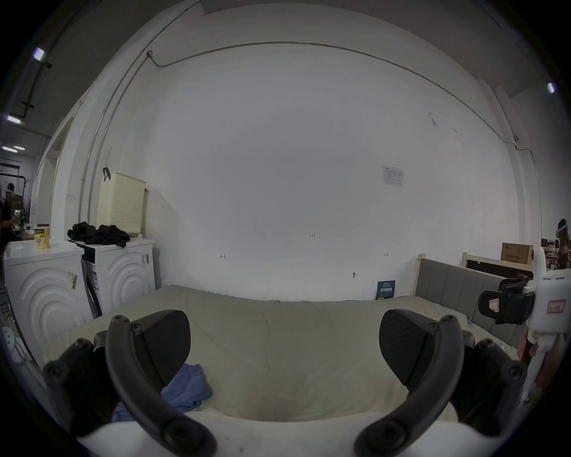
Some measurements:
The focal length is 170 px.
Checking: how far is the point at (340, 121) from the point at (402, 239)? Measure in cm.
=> Measured in 3D, the distance from the point at (340, 121) to the point at (402, 239) is 108.8 cm.
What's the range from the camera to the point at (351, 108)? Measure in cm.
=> In this image, the depth of the point at (351, 108) is roughly 116.1 cm.
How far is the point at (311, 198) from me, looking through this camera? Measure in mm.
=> In camera coordinates, the point at (311, 198) has a depth of 1180 mm.
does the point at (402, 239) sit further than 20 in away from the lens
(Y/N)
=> Y
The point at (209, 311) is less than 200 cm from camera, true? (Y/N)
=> Y
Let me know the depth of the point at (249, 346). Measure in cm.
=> From the lens, the point at (249, 346) is about 58.4 cm away.
